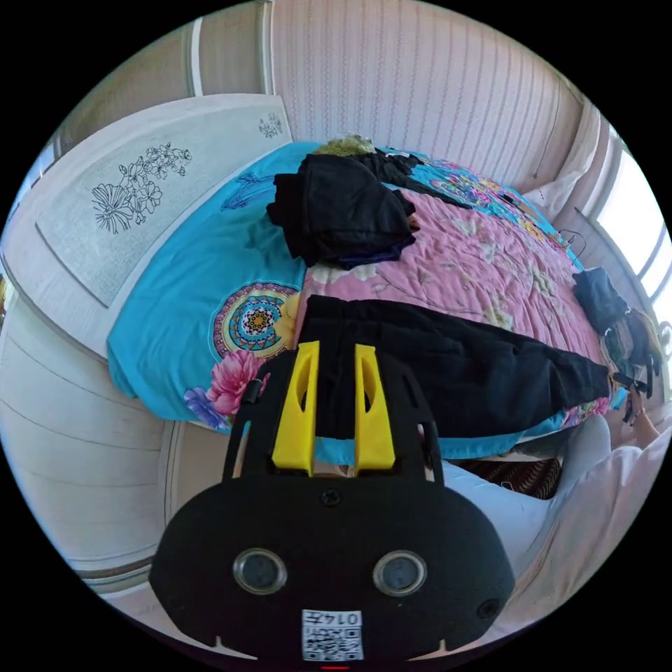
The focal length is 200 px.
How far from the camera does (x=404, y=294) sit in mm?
484

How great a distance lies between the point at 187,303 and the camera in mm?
475

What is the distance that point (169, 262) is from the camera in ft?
1.740

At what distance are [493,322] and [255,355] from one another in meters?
0.644

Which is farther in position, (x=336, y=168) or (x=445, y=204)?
(x=445, y=204)

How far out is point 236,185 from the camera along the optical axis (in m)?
0.856

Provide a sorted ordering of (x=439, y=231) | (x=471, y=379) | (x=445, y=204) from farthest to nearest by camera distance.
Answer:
(x=445, y=204)
(x=439, y=231)
(x=471, y=379)

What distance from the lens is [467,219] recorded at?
0.751 metres

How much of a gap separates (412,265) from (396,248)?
7.3 centimetres

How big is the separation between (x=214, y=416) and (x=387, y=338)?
43.8cm

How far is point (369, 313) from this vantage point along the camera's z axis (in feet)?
1.361

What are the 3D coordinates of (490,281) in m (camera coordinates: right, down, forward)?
(0.538, -0.216, 0.553)

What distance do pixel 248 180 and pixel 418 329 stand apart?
1.284 meters

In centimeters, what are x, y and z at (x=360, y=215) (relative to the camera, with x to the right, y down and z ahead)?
(5.9, -33.4, 45.9)

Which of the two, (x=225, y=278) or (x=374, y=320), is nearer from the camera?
(x=374, y=320)

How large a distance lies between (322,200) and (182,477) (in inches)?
64.29

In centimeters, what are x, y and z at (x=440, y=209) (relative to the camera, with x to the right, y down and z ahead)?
(50.8, -65.4, 76.4)

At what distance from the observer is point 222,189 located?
80.2cm

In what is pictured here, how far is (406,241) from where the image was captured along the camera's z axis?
1.894ft

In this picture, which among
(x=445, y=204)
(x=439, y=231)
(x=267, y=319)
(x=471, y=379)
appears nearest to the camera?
(x=471, y=379)

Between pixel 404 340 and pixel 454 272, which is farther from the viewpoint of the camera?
pixel 454 272

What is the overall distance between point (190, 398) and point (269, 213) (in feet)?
2.324

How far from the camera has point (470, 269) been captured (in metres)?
0.564
